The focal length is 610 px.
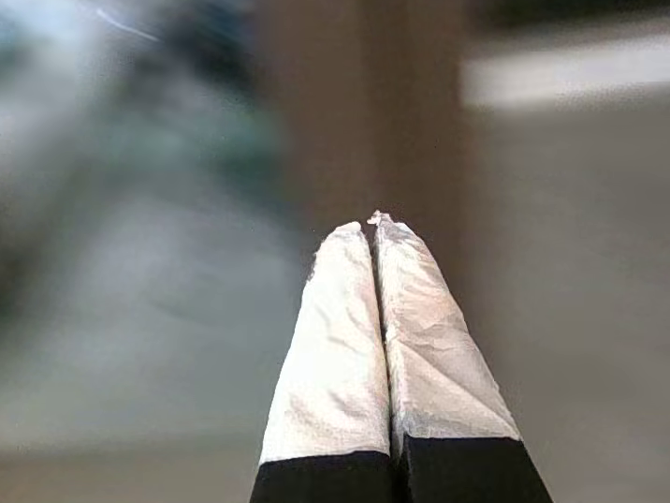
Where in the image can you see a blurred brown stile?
(362, 72)

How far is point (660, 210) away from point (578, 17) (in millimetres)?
880

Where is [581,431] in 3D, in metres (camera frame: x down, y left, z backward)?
(0.331, -0.452, -1.120)

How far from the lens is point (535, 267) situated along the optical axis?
1451 millimetres

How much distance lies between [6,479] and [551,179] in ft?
4.98

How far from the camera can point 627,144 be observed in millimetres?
1749

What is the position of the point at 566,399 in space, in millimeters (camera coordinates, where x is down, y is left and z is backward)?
(285, -443, -1175)

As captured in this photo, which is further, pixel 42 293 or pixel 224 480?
pixel 42 293

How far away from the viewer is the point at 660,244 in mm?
1436

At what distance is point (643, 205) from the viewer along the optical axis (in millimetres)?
1545

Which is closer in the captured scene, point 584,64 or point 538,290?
point 538,290

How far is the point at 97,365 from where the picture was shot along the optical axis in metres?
1.43

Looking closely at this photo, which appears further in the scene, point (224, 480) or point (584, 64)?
point (584, 64)

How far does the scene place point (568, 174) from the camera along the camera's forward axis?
1687mm

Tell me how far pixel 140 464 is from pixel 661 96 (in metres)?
1.80

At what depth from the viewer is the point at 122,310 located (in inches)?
61.65

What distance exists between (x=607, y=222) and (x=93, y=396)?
51.14 inches

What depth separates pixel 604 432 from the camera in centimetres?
111.0
